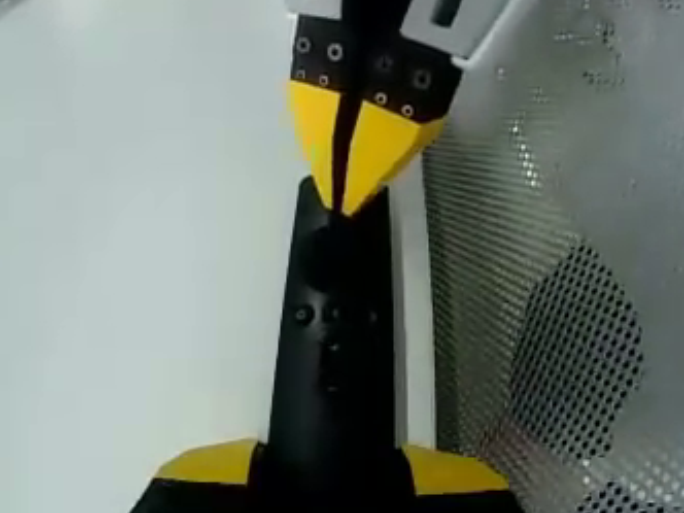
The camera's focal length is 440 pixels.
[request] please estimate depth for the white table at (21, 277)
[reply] Estimated at 15.3 centimetres.
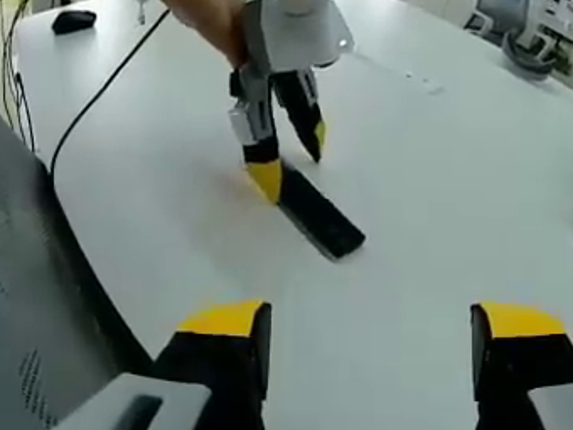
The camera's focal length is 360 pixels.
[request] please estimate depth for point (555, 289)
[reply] Estimated at 30.6 centimetres.
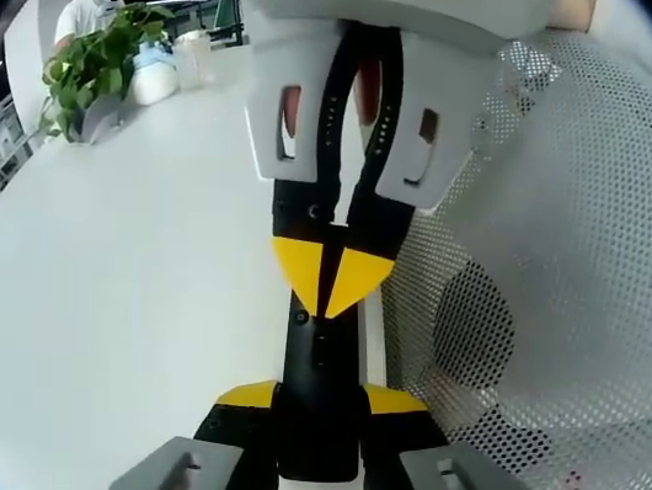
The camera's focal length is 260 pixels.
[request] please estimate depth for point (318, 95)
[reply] Estimated at 7.0 centimetres.
